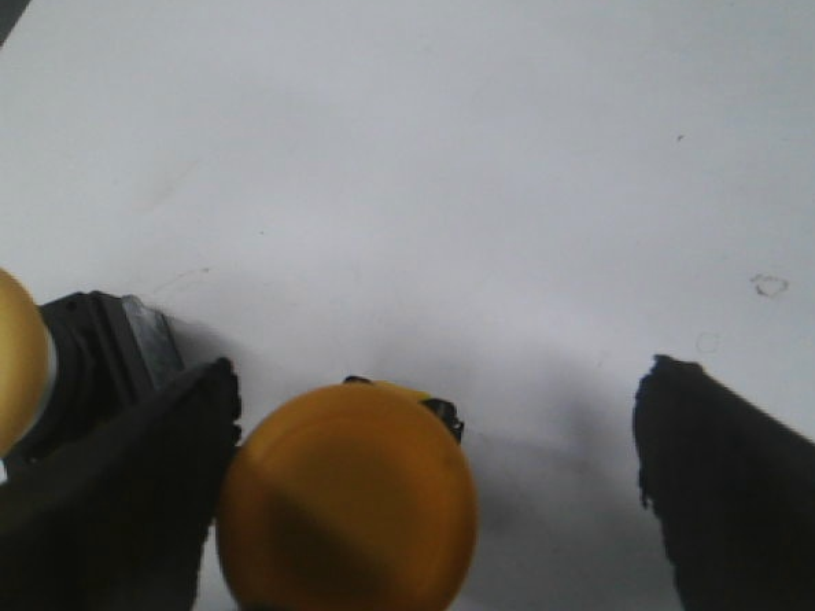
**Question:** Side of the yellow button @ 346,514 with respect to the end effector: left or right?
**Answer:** left

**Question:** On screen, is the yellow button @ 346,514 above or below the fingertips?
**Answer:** below

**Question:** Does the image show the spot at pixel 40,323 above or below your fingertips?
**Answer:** above

